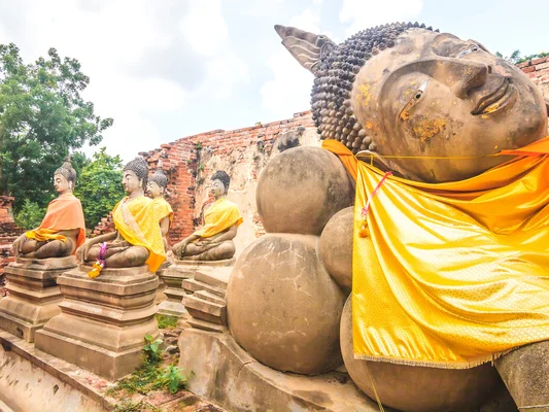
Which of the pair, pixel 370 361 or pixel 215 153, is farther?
pixel 215 153

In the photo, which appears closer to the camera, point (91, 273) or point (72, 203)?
point (91, 273)

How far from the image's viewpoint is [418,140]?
141 cm

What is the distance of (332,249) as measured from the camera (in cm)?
151

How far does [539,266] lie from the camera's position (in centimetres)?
111

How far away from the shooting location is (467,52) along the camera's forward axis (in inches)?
56.1

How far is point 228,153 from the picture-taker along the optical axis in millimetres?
9491

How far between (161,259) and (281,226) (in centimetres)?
170

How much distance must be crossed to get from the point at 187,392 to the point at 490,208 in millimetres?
1732

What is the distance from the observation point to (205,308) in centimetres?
186

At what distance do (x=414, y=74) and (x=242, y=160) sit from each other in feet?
25.7

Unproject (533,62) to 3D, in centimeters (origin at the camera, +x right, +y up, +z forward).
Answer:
(376, 209, 490)

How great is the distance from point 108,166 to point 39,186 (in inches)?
125

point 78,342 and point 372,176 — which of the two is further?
point 78,342

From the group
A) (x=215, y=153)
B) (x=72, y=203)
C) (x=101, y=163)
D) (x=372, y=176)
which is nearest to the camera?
(x=372, y=176)

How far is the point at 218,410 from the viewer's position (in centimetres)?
169

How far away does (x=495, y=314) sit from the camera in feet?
3.31

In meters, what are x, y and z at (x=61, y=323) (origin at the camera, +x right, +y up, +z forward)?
(-1.57, -0.87, 2.60)

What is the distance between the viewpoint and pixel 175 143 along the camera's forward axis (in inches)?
393

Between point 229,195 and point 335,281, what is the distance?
25.5 feet

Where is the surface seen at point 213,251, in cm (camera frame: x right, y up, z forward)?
(-76, -58, 437)

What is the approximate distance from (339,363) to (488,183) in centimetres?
102

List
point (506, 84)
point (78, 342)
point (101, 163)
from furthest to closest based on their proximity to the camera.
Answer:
point (101, 163) → point (78, 342) → point (506, 84)
